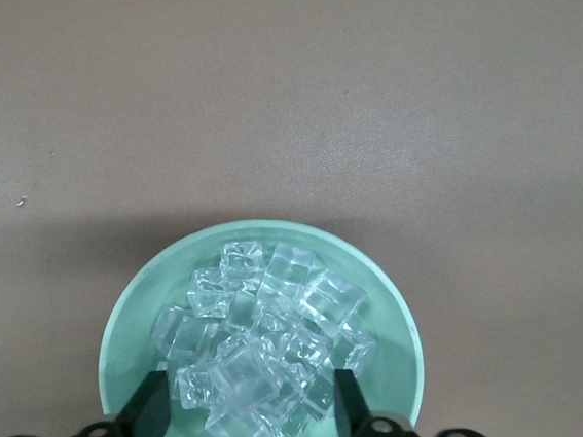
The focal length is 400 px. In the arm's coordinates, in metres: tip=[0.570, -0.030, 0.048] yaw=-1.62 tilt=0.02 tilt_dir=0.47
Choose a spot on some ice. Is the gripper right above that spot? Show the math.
Ice: at (259, 349)
Going straight down, the gripper lands at: (253, 366)
Gap right in the image: about 0.003 m
Gap up in the image: about 0.008 m
Image right, in the arm's axes = (cos(yaw), sin(yaw)) = (cos(-1.62), sin(-1.62)) = (-0.049, -0.999)
Image up, in the arm's axes = (-sin(yaw), cos(yaw)) = (0.999, -0.049)
Move = gap right * image right + gap up * image up = 0.003 * (-0.049, -0.999) + 0.008 * (0.999, -0.049) = (0.008, -0.003) m
Target = tip + move = (0.570, -0.030) + (0.008, -0.003) = (0.578, -0.033) m
Distance to move = sqrt(0.008^2 + (-0.003)^2) = 0.009 m
Lined up (within 0.02 m)? 0.009 < 0.02, so yes
